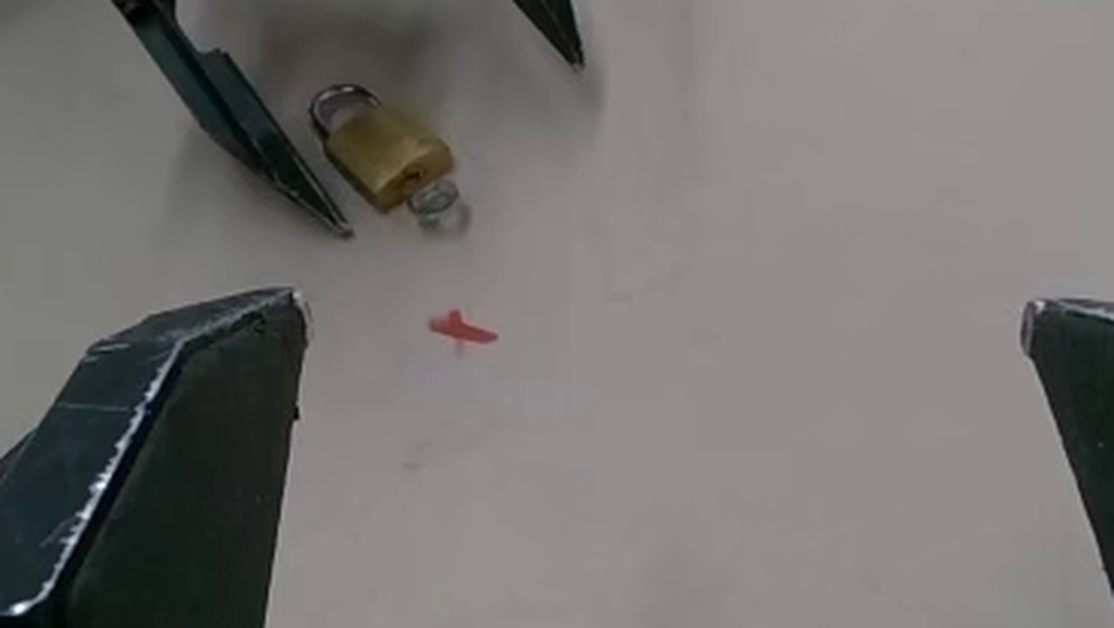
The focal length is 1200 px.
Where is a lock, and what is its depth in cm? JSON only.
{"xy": [384, 152], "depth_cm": 27.6}
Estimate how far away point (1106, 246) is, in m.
0.259
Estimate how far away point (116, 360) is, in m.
0.074
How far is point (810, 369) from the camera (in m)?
0.245
